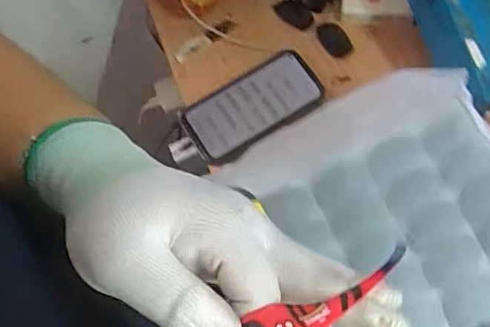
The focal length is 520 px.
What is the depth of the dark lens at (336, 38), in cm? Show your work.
Edge pixels: (324, 22), (345, 58)
Actual size parallel to the image plane ≈ 5.0 cm
Size in pixels = √((345 - 324)² + (58 - 22)²) = 42 px
Distance from the camera = focal length · actual size / size in pixels = 520 · 5.0 / 42 = 61.9 cm
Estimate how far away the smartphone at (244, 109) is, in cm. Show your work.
Edge pixels: (193, 143), (312, 71)
Actual size parallel to the image plane ≈ 16.3 cm
Size in pixels = √((312 - 193)² + (143 - 71)²) = 139 px
Distance from the camera = focal length · actual size / size in pixels = 520 · 16.3 / 139 = 61.0 cm
